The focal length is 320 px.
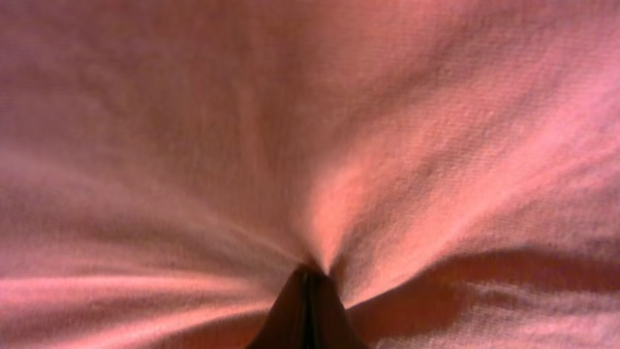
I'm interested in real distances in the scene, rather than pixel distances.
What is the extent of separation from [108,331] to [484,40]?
0.446 ft

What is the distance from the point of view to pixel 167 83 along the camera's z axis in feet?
0.229

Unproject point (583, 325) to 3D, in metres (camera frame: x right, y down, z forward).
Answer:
(0.087, 0.048, 0.099)

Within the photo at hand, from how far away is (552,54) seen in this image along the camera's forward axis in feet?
0.225

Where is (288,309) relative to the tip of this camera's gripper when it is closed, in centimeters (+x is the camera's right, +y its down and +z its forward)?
(-0.4, -0.5, -2.6)

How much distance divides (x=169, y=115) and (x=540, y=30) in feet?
0.277

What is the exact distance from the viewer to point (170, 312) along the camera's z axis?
10.0 centimetres

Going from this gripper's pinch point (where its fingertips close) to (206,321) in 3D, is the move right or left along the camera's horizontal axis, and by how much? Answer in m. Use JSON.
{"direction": "left", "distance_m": 0.033}

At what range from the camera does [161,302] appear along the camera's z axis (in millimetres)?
98

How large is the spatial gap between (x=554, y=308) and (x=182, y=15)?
0.433 feet

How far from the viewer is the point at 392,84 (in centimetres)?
7.3

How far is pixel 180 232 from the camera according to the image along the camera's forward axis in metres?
0.088

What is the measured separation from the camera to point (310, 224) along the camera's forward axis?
0.284 ft

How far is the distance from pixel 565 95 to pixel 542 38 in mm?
15

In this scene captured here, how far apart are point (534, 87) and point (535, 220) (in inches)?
1.51

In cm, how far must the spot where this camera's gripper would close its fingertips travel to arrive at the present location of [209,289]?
3.0

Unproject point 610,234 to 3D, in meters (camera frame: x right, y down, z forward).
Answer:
(0.084, 0.017, 0.087)

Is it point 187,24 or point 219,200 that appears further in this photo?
point 219,200

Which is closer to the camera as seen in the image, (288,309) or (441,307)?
(288,309)

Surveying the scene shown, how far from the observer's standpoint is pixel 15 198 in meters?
0.081

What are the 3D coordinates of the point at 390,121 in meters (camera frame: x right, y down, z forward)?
(0.020, -0.013, 0.076)

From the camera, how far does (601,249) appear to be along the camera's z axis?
3.52 inches

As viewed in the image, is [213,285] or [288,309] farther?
[213,285]

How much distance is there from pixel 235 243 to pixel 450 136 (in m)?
0.064
